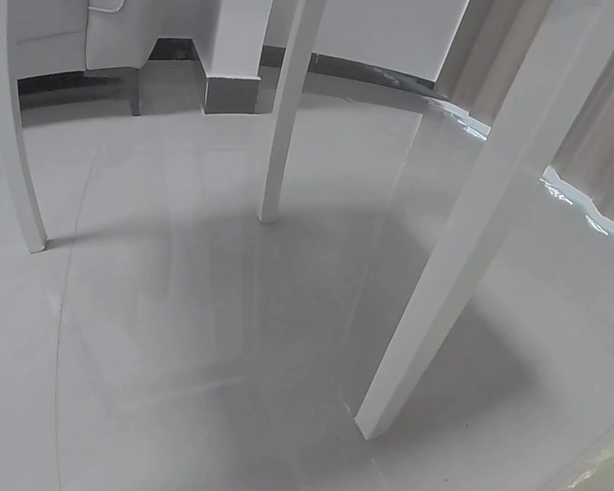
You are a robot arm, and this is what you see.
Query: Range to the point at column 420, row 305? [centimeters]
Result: 21.4 centimeters
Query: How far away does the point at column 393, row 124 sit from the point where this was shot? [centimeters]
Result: 123.9 centimeters
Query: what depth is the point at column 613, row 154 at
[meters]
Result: 1.021 meters
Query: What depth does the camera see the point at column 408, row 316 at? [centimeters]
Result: 22.6 centimeters
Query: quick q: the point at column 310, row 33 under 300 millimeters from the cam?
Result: No
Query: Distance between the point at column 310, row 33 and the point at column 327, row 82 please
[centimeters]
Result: 123.7 centimeters
